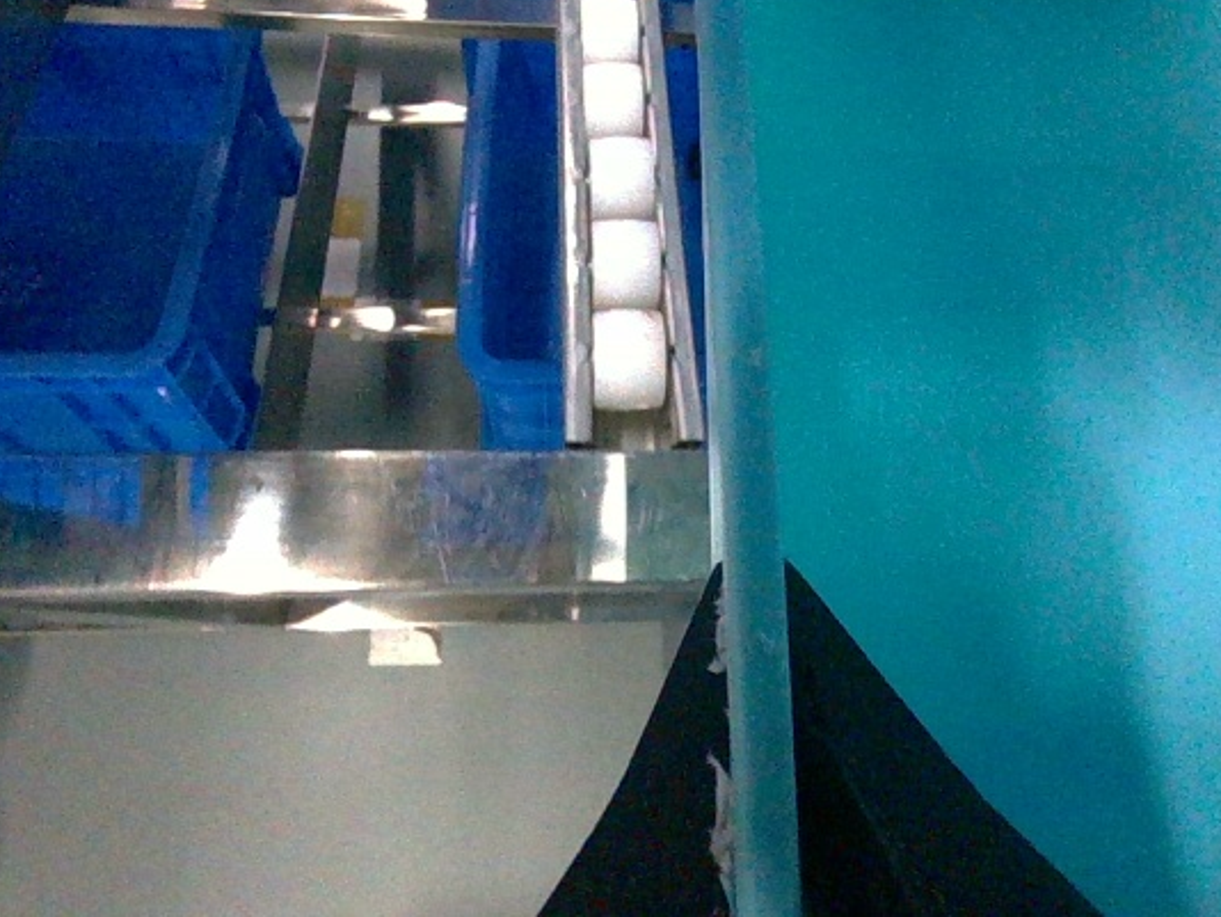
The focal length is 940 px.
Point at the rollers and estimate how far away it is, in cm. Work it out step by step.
Location: (620, 163)
Edge pixels: (591, 178), (652, 178)
Span in the image = 652 − 591 = 61 px
Real span ≈ 2.2 cm
Depth = focal length × real span ÷ span in the image = 940 × 2.2 ÷ 61 = 33.9 cm
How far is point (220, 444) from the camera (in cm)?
60.7
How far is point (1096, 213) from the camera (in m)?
0.185
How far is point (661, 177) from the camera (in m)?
0.333
